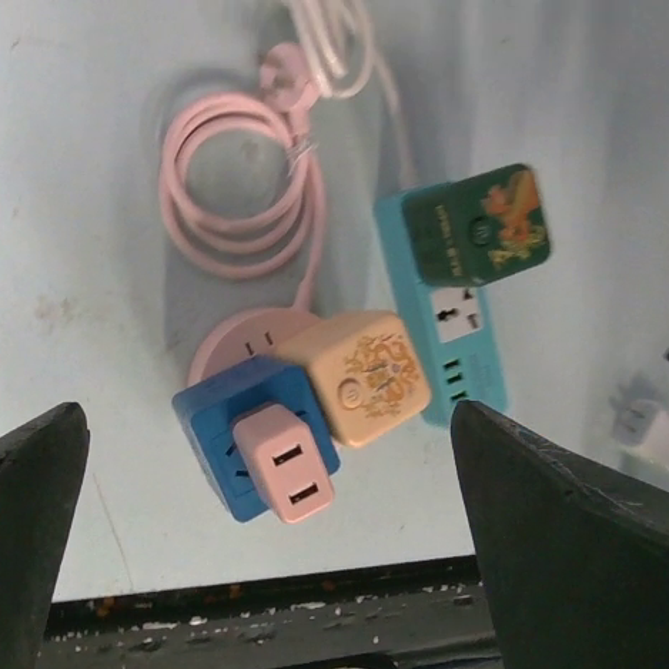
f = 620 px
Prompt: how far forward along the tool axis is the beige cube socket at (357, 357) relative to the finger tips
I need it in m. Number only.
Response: 0.106

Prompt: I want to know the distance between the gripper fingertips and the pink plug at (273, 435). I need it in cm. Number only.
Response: 9.8

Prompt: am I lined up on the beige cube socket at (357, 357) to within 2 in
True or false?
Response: false

